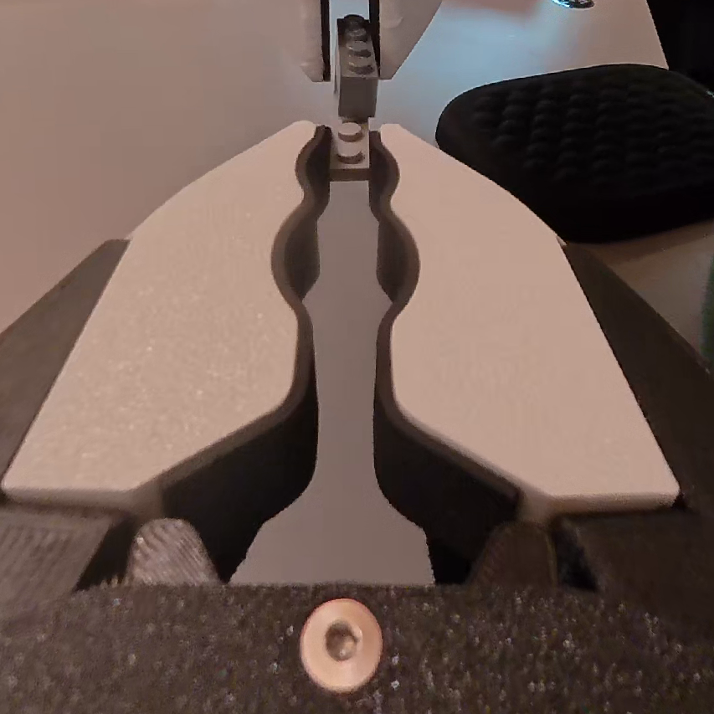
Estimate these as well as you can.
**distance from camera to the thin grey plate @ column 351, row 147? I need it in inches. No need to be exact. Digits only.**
5

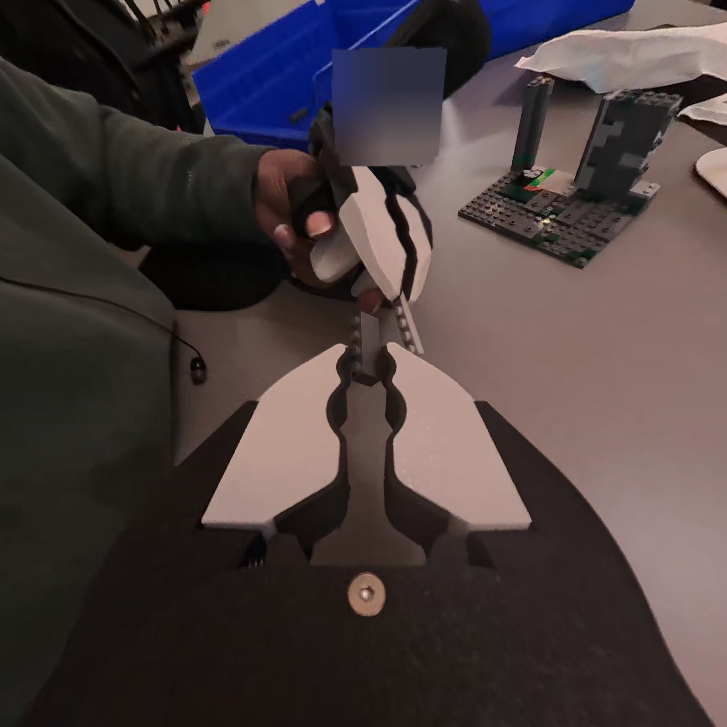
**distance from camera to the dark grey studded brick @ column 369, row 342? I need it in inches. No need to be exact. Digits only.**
5

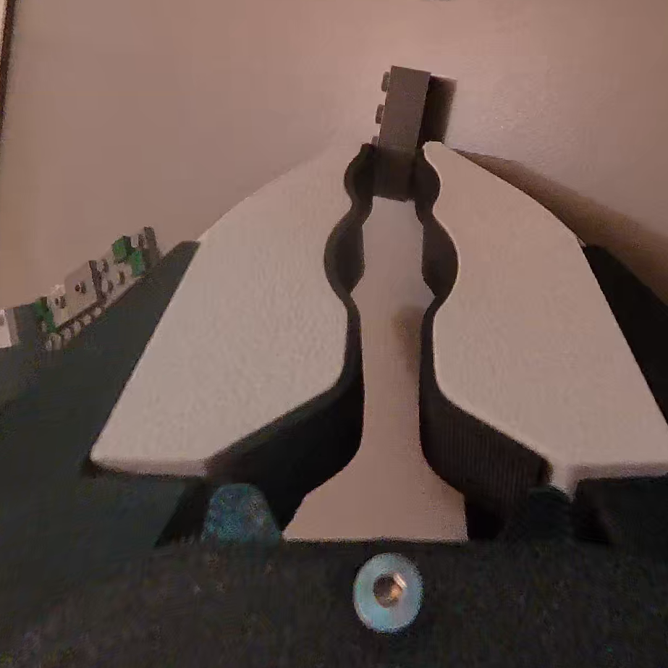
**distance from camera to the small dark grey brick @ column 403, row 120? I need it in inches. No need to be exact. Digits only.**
5

